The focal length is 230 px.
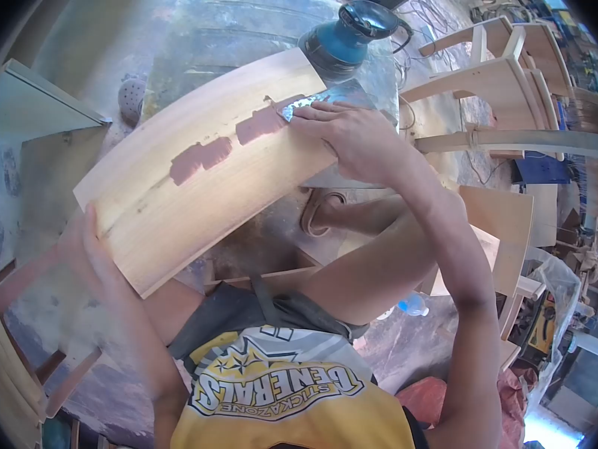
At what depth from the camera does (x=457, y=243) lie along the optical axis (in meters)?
0.219

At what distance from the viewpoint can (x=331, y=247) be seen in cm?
79.2

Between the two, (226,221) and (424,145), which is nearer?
(226,221)

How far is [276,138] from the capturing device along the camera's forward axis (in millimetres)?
299

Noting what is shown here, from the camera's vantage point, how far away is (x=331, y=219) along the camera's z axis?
62.0cm

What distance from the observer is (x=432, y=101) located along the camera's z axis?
0.871 meters

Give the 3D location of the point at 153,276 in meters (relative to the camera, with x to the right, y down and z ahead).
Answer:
(-0.197, 0.068, 0.262)

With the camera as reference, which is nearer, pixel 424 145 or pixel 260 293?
pixel 260 293

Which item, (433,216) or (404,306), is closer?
(433,216)

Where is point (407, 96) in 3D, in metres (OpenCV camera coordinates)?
(0.407, -0.492, 0.706)

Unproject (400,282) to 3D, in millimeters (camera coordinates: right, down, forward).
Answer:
(163, 91, 338)

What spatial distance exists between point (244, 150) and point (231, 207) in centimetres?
7.7

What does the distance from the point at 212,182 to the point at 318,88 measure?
210 millimetres

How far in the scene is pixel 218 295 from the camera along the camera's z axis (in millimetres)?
428

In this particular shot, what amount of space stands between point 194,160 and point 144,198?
83 mm

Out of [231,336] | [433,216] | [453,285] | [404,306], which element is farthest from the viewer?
[404,306]

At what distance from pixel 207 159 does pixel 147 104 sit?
145 mm

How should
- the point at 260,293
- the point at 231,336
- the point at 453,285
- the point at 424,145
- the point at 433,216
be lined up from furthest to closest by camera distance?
the point at 424,145 > the point at 260,293 > the point at 231,336 > the point at 453,285 > the point at 433,216

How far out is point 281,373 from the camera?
10.22 inches

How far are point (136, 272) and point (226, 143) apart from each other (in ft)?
0.700

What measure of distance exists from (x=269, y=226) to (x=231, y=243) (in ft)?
0.421

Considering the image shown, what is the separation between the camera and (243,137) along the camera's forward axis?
28.5 cm

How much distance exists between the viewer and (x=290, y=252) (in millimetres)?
728
